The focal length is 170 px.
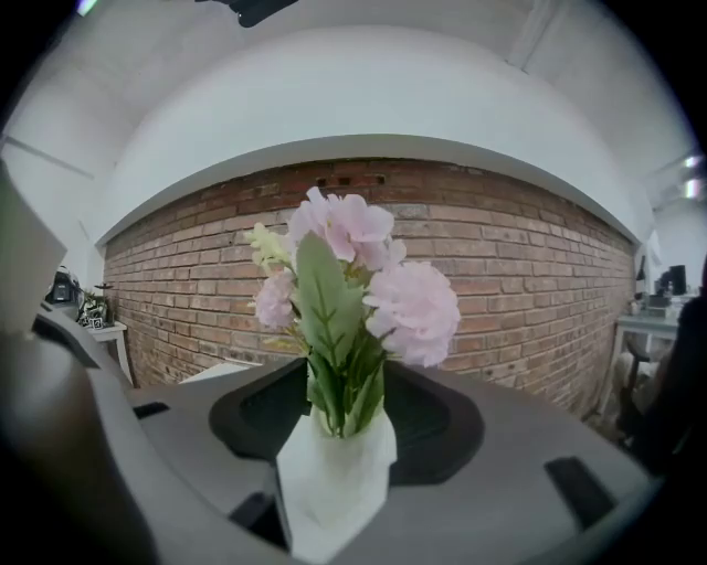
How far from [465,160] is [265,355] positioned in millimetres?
894

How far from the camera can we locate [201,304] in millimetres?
509

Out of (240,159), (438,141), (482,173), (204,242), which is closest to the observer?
(438,141)

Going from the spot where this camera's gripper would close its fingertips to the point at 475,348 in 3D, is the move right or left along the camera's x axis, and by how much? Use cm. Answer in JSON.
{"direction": "right", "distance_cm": 40.8}

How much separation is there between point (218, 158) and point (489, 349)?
3.525ft

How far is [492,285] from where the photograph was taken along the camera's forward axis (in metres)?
0.430

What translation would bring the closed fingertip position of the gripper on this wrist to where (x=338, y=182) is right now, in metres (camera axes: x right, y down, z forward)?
(-0.019, -0.373, 0.382)

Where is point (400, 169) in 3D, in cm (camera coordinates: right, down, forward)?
(17.6, -37.1, 47.2)

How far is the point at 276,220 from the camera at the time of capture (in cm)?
50.0

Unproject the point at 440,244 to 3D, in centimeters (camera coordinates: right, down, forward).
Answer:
(27.8, -11.3, 45.3)

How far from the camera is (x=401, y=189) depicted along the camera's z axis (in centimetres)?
47.0

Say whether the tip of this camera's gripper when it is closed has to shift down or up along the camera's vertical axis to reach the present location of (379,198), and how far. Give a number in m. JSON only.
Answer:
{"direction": "up", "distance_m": 0.312}

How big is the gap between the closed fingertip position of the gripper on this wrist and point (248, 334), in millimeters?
509

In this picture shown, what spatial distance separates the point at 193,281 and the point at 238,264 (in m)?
0.240

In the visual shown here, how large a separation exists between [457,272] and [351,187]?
41.7cm

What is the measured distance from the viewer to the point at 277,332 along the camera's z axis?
47.9cm

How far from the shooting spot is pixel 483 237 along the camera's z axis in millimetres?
440

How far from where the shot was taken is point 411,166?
0.469m

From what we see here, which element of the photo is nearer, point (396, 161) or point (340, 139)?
point (340, 139)

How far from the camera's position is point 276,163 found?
44.7 cm

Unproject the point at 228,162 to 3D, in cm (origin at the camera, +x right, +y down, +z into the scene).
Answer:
(-37.5, -37.9, 39.4)

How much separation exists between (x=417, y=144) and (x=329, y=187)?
0.291 m

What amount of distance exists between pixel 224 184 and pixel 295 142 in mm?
391

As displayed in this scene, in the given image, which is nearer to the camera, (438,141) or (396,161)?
(438,141)

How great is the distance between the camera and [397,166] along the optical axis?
0.474 meters

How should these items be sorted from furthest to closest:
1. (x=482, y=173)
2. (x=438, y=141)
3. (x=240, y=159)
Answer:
(x=482, y=173) → (x=240, y=159) → (x=438, y=141)
